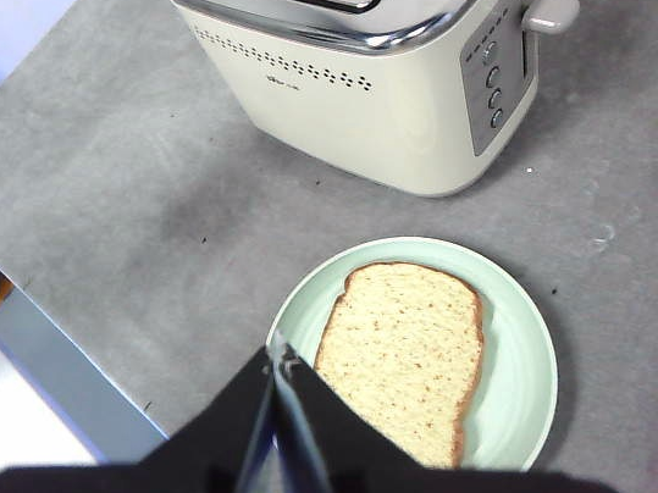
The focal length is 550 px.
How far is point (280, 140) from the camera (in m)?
0.529
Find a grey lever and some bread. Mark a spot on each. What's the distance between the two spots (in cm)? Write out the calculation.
Grey lever: pixel (553, 11), depth: about 33.6 cm
Bread: pixel (402, 345), depth: about 38.6 cm
Difference in the image plane: about 22.7 cm
Depth difference = 38.6 - 33.6 = 5.0 cm
Distance = sqrt(difference in the image plane^2 + depth difference^2) = sqrt(22.7^2 + 5.0^2) = 23.2 cm
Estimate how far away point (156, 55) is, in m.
0.690
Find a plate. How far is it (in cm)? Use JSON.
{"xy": [507, 422], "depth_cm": 35.5}
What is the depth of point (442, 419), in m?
0.355
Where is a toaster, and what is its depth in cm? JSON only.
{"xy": [393, 71], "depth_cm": 32.1}
